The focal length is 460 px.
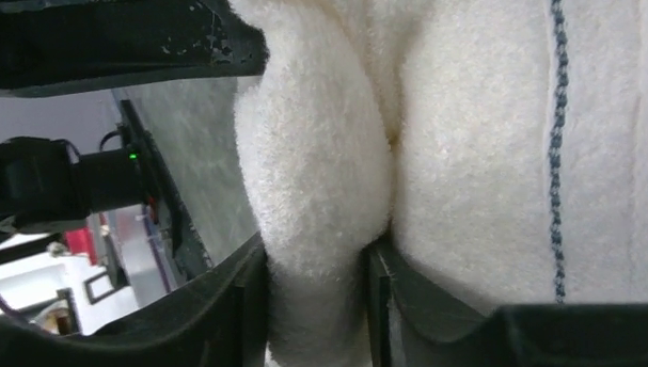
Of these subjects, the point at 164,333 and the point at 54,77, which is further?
the point at 54,77

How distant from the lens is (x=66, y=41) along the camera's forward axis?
13.2cm

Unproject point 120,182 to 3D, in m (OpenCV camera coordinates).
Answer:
(-0.203, -0.001, 0.467)

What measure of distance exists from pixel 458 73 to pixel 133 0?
8.7cm

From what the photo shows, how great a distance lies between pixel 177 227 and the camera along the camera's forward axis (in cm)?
44.3

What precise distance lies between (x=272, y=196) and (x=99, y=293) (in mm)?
2645

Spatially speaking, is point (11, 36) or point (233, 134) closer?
point (11, 36)

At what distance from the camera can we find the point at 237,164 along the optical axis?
28.5 centimetres

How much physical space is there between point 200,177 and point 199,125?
4.5 centimetres

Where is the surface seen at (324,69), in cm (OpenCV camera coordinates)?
(0.0, -2.7, 11.0)

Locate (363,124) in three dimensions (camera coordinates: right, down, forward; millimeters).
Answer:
(10, -15, 114)

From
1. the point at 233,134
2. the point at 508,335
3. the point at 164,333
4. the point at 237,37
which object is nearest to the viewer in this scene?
the point at 508,335

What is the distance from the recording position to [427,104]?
109mm

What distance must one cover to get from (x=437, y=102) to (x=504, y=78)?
0.02m

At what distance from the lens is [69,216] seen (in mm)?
440

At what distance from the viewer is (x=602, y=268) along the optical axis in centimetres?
9.4

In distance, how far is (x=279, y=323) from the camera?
0.426 feet

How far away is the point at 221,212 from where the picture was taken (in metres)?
0.33

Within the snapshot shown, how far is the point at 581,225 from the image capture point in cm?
9.2

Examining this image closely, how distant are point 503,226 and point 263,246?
0.06m

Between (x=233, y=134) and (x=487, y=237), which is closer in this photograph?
(x=487, y=237)

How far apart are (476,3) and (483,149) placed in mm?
30

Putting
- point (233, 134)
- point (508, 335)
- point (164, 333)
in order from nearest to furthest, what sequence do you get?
1. point (508, 335)
2. point (164, 333)
3. point (233, 134)
